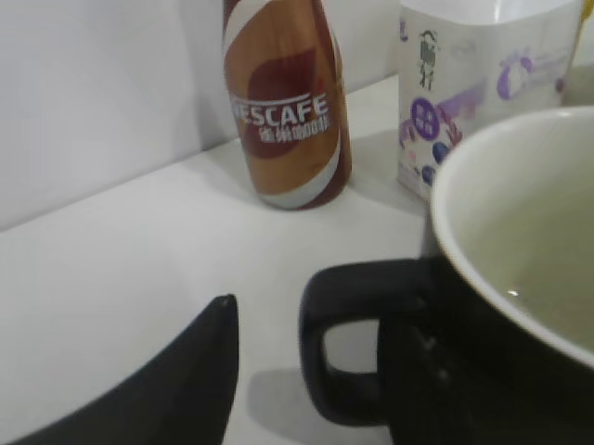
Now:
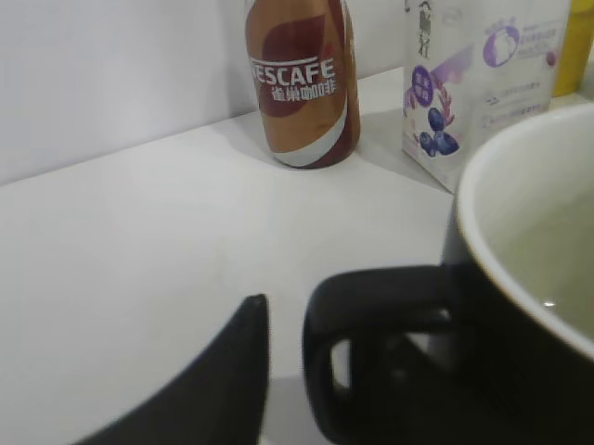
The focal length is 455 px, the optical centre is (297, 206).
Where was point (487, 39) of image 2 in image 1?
[502, 72]
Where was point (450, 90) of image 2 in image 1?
[460, 125]
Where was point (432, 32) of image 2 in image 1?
[437, 65]
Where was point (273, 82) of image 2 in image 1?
[260, 122]
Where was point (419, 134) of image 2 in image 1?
[420, 168]
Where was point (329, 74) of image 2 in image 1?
[321, 110]
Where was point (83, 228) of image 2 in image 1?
[51, 303]
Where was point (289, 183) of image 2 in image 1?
[283, 227]
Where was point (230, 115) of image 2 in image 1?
[202, 149]
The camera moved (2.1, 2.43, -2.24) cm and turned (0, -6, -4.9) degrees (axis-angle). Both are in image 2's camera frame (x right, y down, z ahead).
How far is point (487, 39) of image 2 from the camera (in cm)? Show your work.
Same point in image 1: (502, 72)
Lens distortion: small
With the camera's turn undone = (502, 72) rotated by (0, 6, 4.9) degrees = (574, 86)
Shift in x = 574 − 487 = 87 px
Pixels from centre = 574 − 297 = 277 px
Depth = (focal length × move right − pixels from centre × move ahead) ÷ shift = (455 × 2.1 − 277 × (-2.24)) ÷ 87 = (955.5 − (-620.48)) ÷ 87 = 1575.98 ÷ 87 = 18.1 cm
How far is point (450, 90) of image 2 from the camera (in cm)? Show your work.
Same point in image 1: (460, 125)
Lens distortion: small
With the camera's turn undone = (460, 125) rotated by (0, 6, 4.9) degrees = (523, 138)
Shift in x = 523 − 450 = 73 px
Pixels from centre = 523 − 297 = 226 px
Depth = (focal length × move right − pixels from centre × move ahead) ÷ shift = (455 × 2.1 − 226 × (-2.24)) ÷ 73 = (955.5 − (-506.24)) ÷ 73 = 1461.74 ÷ 73 = 20.0 cm
